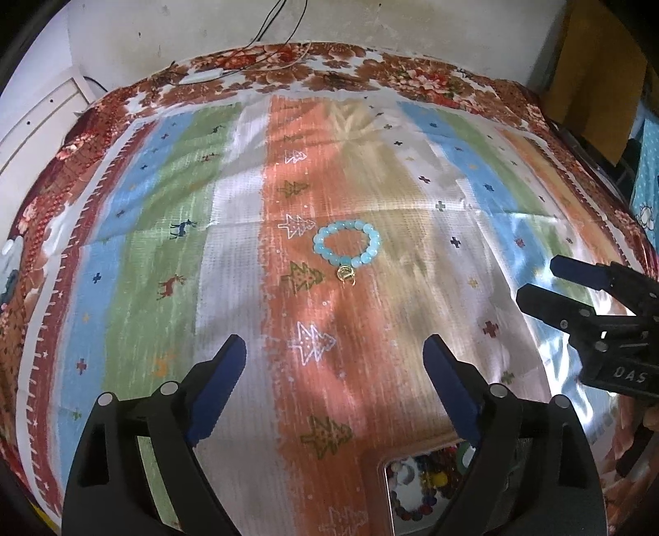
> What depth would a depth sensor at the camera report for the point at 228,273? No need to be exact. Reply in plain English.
It's roughly 24 cm from the lens.
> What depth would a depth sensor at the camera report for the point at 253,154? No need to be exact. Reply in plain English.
It's roughly 35 cm from the lens.
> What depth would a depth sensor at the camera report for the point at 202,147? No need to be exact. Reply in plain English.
It's roughly 36 cm from the lens.
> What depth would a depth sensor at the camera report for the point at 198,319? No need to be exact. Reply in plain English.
It's roughly 21 cm from the lens.
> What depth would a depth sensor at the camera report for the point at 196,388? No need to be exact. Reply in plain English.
It's roughly 7 cm from the lens.
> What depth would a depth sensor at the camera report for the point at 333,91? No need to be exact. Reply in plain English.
It's roughly 52 cm from the lens.
